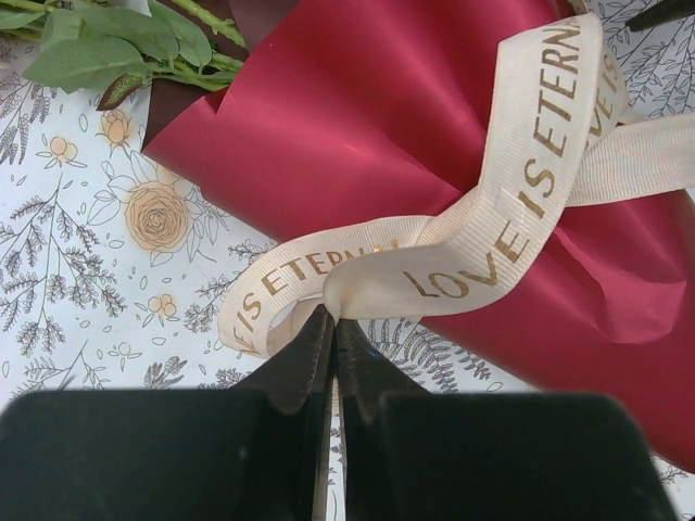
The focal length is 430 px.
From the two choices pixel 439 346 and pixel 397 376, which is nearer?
pixel 397 376

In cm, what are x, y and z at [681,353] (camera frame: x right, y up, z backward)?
(12.3, -3.2, -15.1)

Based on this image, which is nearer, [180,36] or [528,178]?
[528,178]

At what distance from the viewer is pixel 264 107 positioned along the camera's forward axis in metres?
0.149

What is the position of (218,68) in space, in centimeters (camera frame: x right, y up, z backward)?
(-5.8, 9.4, -20.4)

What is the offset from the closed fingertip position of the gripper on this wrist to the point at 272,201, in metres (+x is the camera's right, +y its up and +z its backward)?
(-0.024, 0.042, -0.013)

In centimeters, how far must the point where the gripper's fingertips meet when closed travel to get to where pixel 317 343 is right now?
4.3

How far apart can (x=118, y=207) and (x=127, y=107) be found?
2.21 inches

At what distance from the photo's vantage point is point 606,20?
197mm

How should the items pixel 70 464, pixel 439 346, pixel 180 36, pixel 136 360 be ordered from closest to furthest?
pixel 70 464
pixel 180 36
pixel 439 346
pixel 136 360

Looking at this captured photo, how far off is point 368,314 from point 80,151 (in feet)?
0.685

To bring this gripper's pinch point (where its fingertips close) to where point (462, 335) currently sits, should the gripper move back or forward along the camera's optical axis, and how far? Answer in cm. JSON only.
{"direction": "forward", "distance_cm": 2.3}

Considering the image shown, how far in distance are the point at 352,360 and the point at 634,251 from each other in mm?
115

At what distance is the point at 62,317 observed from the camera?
262mm

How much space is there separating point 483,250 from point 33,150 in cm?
26.5

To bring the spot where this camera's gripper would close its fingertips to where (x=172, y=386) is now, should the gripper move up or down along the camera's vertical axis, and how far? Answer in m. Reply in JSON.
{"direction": "down", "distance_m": 0.057}

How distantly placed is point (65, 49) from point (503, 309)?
22.6 cm

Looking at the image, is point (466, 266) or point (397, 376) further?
point (466, 266)

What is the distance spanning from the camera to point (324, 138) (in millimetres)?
150

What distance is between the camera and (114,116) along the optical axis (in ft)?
0.775

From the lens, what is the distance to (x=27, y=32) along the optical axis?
0.746 feet

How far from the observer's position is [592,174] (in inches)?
5.65

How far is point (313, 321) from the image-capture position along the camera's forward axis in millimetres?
124

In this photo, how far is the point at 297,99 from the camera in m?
0.147

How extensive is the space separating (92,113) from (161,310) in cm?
11.9

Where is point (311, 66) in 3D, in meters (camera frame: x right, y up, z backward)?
(-0.009, 0.066, -0.142)

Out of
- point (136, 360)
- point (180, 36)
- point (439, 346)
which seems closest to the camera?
point (180, 36)
